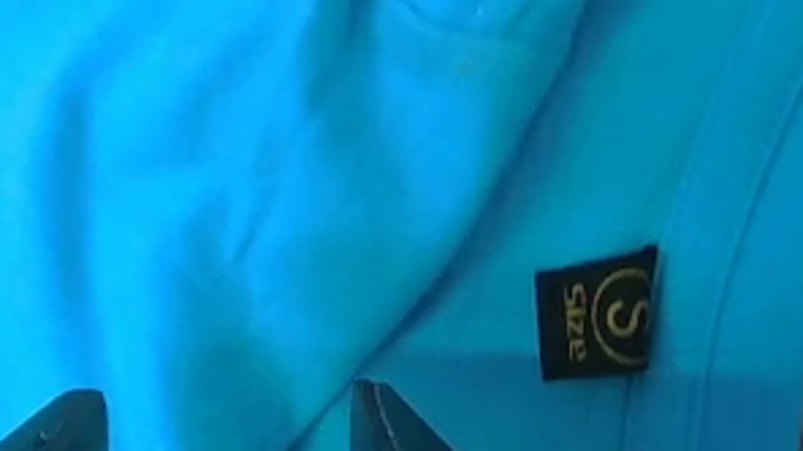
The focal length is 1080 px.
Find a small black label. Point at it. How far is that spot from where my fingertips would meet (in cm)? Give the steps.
Where the fingertips would meet: pixel (225, 413), depth ~ 14.9 cm
Small black label: pixel (592, 308), depth ~ 14.8 cm
Ahead = object depth - fingertip depth = 14.8 - 14.9 = -0.1 cm
Right of the fingertips ~ 5.1 cm
Down from the fingertips ~ -1.4 cm
Straight-line distance = sqrt(ahead**2 + right**2 + down**2) = sqrt((-0.1)**2 + 5.1**2 + (-1.4)**2) = 5.3 cm
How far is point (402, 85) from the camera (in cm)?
15.0
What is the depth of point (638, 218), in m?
0.146
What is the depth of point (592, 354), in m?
0.149
